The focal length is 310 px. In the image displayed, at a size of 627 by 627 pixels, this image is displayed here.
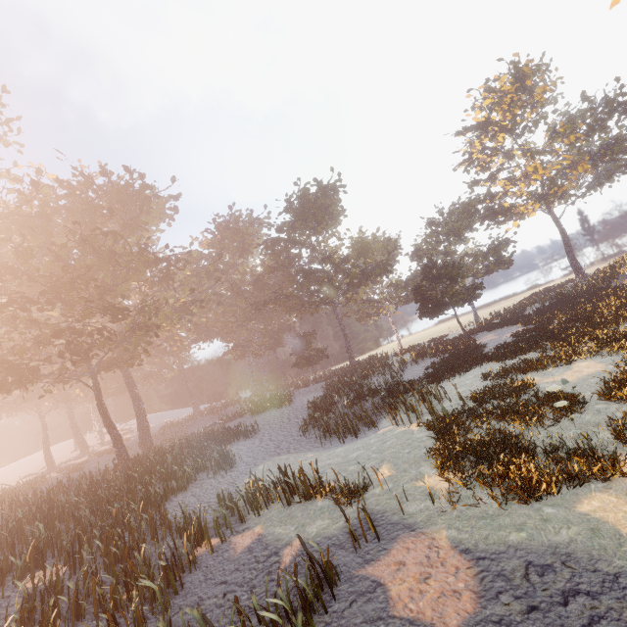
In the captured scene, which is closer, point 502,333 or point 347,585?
point 347,585

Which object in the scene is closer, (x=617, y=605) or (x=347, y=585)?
(x=617, y=605)

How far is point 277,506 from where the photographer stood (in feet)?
38.7

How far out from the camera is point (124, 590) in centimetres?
972

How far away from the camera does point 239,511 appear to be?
11688 millimetres

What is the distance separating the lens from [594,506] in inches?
250

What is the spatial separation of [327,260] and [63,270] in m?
24.6

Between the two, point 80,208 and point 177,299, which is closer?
point 80,208

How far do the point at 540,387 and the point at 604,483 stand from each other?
7.11 metres

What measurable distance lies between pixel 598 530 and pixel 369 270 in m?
37.2

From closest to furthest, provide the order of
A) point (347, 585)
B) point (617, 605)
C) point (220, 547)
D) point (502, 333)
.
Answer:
point (617, 605)
point (347, 585)
point (220, 547)
point (502, 333)

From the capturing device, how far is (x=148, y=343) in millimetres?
28812

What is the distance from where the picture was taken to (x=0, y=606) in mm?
9703

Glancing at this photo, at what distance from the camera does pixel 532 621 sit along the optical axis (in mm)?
4723

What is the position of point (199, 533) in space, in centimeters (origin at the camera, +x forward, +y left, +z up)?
(1123, 409, -788)

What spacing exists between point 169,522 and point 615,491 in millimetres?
14507

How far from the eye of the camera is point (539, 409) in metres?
10.7

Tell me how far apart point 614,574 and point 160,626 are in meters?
8.25

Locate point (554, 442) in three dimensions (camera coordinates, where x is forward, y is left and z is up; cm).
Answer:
(911, -702, -374)

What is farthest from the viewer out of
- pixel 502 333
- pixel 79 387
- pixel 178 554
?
pixel 79 387

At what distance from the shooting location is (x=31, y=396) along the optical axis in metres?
42.6

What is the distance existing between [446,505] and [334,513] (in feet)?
11.4

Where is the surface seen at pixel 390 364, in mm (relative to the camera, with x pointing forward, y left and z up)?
(30750, -7543, -5045)
